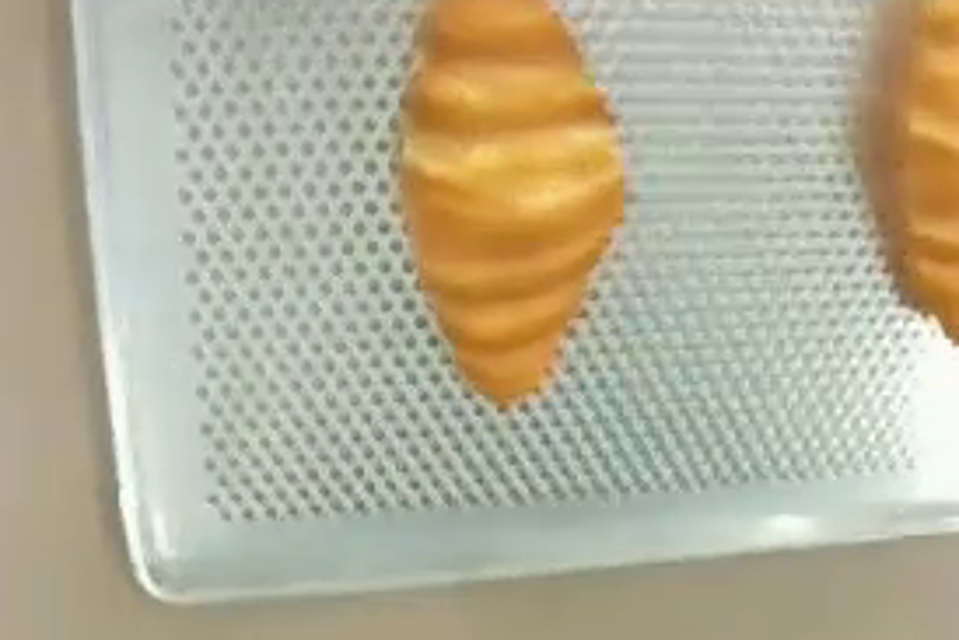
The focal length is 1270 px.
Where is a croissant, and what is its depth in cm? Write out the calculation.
Pixel: (509, 166)
Edge pixels: (404, 190), (619, 159)
Apparent size = √((619 − 404)² + (190 − 159)²) = 217 px
True size ≈ 6.6 cm
Distance from the camera = focal length × true size / apparent size = 1270 × 6.6 / 217 = 38.6 cm
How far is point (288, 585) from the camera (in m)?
0.45
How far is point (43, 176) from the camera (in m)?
0.38
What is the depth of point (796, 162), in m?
0.43
